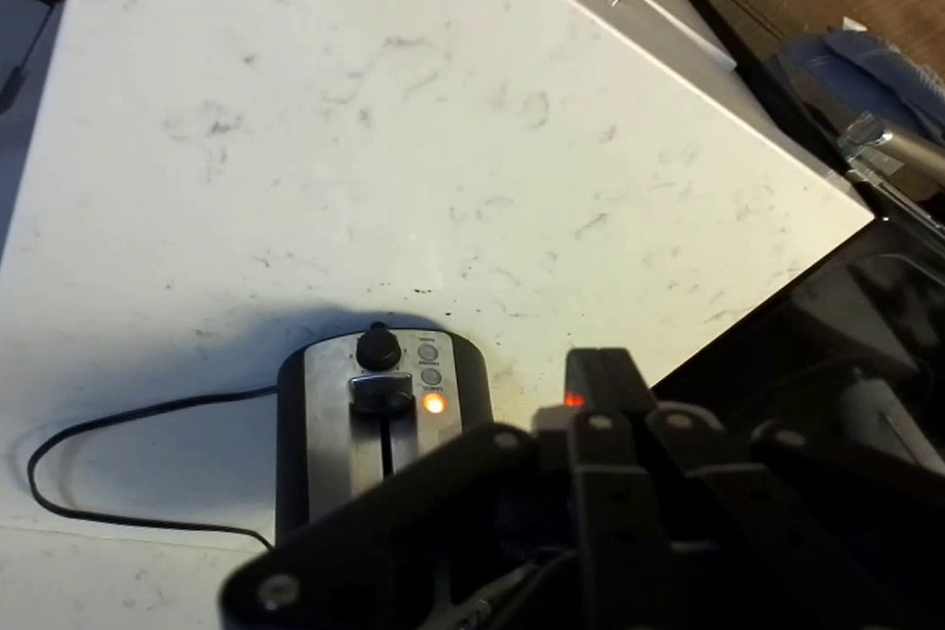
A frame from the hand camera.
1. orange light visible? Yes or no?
yes
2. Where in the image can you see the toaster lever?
(383,396)
